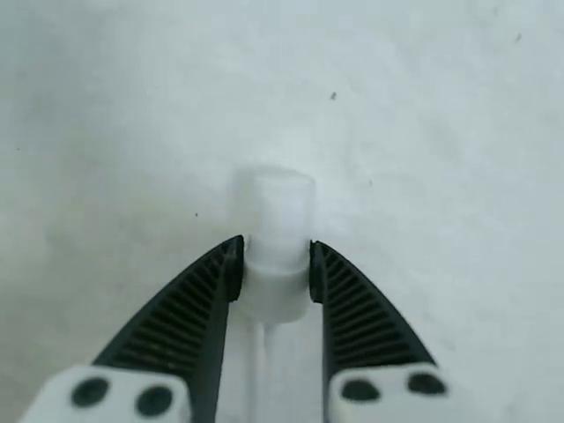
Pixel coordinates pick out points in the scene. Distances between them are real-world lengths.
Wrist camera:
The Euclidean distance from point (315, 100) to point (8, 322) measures 14 cm.
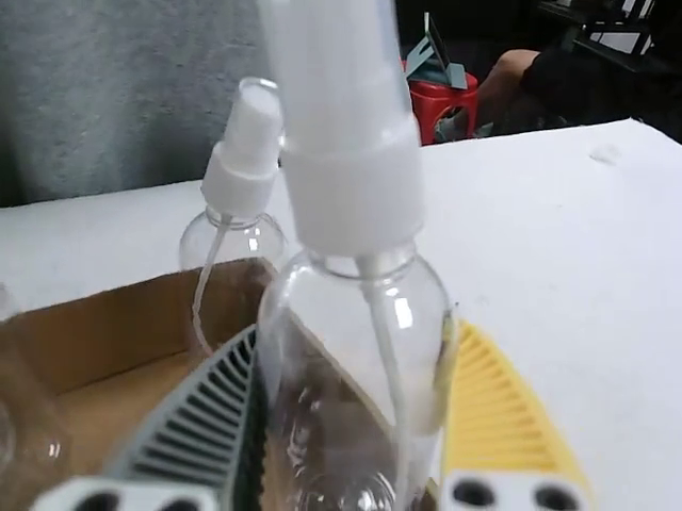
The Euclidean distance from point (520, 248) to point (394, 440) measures 31 cm.
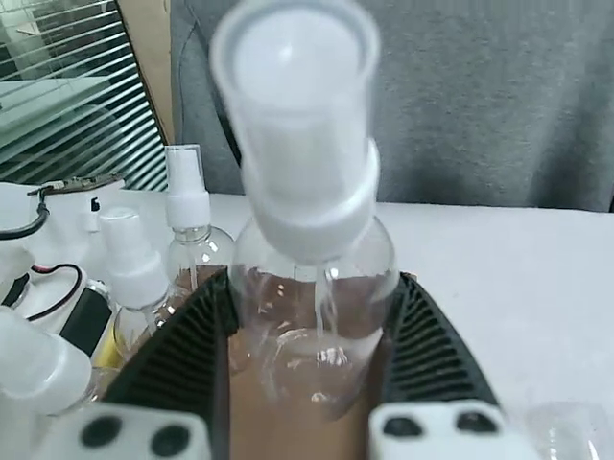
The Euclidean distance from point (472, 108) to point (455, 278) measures 17 cm.
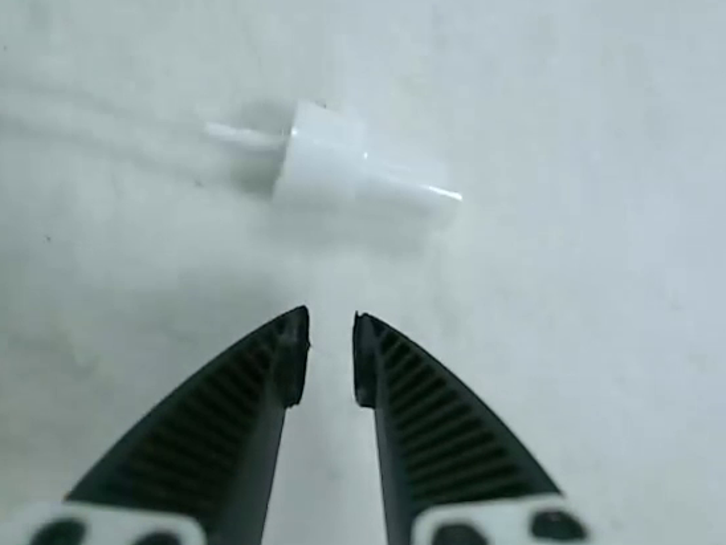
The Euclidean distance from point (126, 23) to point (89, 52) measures 1 cm.
